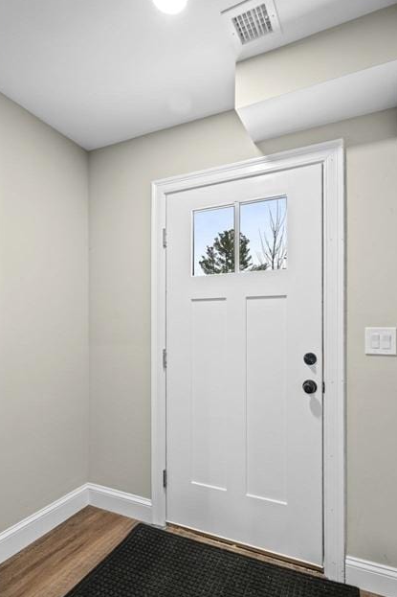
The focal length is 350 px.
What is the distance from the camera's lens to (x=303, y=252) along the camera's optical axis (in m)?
1.83

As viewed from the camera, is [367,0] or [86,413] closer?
[367,0]

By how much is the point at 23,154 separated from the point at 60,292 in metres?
0.80

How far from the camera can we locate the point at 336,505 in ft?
5.43

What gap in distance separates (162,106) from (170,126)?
193 mm

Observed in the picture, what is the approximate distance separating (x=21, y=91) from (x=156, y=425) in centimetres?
199

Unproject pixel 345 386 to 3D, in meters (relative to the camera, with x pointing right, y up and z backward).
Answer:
(0.71, -0.43, -1.68)

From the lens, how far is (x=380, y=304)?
165cm

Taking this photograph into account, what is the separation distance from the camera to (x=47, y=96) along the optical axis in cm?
199

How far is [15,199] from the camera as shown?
2.01 metres

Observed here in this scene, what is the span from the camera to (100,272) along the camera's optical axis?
2.45 meters

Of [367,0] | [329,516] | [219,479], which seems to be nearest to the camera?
[367,0]

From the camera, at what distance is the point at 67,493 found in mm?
2219

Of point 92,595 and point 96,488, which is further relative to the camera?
point 96,488

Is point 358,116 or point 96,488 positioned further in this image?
point 96,488

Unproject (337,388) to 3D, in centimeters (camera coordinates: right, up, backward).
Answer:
(68, -44, -170)

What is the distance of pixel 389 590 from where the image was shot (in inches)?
59.3

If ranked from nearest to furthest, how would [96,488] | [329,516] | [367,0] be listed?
[367,0], [329,516], [96,488]

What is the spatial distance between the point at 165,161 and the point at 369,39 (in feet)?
3.94

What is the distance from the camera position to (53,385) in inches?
85.9

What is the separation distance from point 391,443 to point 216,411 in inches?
35.1

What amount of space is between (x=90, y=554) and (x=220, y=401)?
1.07 meters

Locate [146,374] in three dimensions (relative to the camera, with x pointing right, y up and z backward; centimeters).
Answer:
(-33, -48, -223)
